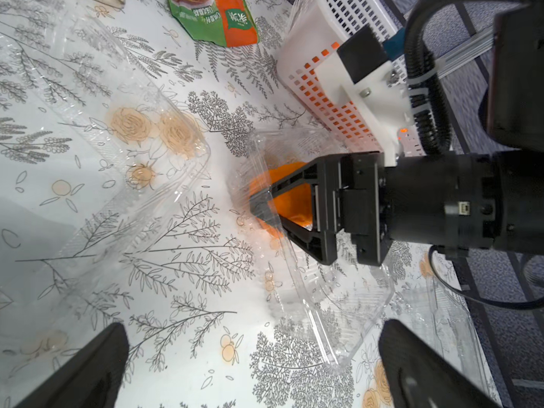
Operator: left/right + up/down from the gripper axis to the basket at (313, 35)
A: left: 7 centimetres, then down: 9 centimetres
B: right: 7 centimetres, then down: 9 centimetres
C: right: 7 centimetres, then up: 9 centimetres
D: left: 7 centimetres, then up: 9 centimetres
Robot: C
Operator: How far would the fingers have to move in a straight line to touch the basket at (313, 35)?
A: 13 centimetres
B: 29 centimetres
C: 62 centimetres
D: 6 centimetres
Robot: B
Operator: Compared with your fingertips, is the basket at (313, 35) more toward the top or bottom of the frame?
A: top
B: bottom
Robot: A
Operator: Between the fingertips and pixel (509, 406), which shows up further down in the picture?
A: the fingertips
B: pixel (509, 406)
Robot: B
